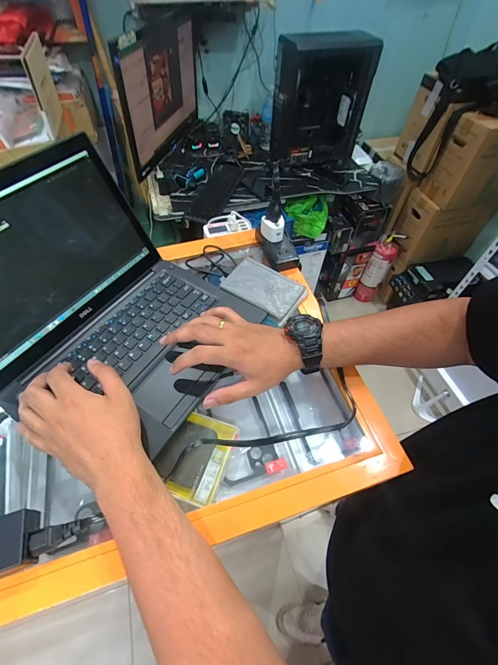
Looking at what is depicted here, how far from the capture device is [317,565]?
1.173 m

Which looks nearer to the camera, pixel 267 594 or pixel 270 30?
pixel 267 594

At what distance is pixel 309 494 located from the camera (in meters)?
0.333

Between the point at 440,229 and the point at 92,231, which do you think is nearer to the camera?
the point at 92,231

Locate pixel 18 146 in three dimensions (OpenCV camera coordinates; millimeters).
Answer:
(-716, -578, 949)

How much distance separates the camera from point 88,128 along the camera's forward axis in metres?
1.172

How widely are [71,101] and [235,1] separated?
0.668 m

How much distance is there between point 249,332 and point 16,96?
1.288 meters

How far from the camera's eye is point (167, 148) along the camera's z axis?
1189 millimetres

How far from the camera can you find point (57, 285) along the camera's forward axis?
1.340 ft

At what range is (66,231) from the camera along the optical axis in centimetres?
40.6

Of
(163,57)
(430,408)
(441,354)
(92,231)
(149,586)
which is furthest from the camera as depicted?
(430,408)

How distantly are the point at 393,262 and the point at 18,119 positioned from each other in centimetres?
181.7

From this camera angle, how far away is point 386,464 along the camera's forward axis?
0.351m

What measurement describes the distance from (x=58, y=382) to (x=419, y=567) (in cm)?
36.9

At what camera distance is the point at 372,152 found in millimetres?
1662

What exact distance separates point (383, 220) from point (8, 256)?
66.56 inches

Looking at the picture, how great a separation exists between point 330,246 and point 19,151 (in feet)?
4.540

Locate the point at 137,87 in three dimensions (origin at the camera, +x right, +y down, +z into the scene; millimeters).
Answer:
(-327, -721, 899)

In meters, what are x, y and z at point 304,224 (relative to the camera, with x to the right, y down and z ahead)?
(0.282, -0.546, 1.545)

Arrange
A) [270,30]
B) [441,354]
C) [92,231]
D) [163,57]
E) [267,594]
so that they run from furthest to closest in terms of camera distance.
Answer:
[270,30]
[267,594]
[163,57]
[92,231]
[441,354]

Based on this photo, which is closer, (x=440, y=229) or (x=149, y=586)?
(x=149, y=586)

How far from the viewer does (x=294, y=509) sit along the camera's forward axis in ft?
1.059
